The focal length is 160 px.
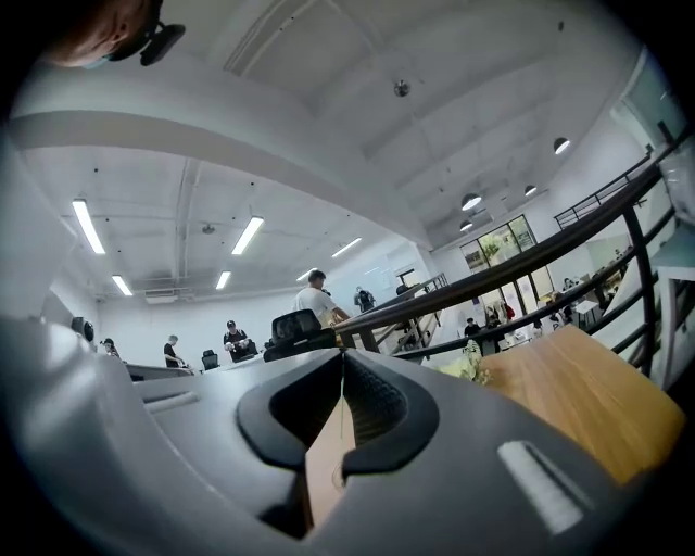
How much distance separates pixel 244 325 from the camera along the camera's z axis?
5.17 meters

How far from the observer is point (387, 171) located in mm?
3593

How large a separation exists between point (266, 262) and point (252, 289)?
1.22 metres

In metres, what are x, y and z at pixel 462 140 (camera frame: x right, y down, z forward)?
(2.875, -3.362, 2.920)

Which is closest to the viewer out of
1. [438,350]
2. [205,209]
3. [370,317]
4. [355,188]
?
[438,350]

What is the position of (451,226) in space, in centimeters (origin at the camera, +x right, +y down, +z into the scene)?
(396.0, -183.3, 553.2)

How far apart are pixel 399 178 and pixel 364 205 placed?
289.7cm

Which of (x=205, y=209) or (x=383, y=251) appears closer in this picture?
(x=205, y=209)

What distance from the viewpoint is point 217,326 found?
4528 millimetres

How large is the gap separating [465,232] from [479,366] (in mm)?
6584

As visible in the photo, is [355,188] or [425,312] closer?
[425,312]

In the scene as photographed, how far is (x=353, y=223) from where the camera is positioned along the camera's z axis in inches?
220.53

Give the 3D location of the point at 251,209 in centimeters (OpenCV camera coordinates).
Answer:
(-213.5, -145.3, 320.3)

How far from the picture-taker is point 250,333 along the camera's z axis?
5184mm

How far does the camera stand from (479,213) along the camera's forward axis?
483.1 cm

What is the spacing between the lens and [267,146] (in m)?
0.90

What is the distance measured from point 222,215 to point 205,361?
4064mm

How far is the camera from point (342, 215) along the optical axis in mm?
4957

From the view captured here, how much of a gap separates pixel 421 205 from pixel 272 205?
15.836ft

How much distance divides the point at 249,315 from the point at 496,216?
9542 millimetres

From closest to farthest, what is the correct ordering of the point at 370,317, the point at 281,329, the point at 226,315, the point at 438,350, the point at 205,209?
the point at 438,350
the point at 370,317
the point at 281,329
the point at 205,209
the point at 226,315

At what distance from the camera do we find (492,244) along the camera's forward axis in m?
4.54

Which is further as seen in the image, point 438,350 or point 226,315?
point 226,315
